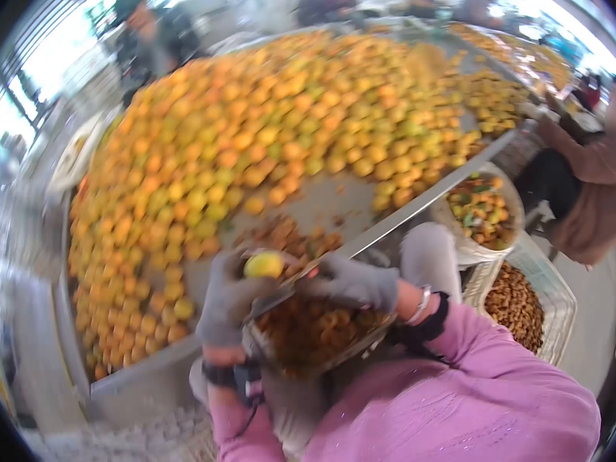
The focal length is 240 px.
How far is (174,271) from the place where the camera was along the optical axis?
0.46 metres

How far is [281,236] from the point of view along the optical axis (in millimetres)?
465

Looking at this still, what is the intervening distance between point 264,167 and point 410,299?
15.59 inches

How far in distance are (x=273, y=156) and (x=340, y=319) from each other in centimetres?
41.5

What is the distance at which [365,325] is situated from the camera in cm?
55.7

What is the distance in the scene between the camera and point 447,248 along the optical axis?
384 mm

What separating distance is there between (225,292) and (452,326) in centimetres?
30.5

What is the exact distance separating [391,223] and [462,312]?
220 mm

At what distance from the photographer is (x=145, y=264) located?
0.47 meters

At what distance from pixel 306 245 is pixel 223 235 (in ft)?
0.63

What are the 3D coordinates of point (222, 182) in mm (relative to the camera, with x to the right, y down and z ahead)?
(-190, -107, 495)

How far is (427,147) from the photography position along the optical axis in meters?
0.50

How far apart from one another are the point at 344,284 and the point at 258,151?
0.36 m

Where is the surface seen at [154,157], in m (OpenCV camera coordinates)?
(-0.358, -0.169, 0.444)

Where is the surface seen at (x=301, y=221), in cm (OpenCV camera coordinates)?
(-1.3, -2.0, 49.5)

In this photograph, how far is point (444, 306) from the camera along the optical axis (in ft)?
0.94

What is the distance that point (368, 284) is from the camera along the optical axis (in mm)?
290

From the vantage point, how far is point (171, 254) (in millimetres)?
465
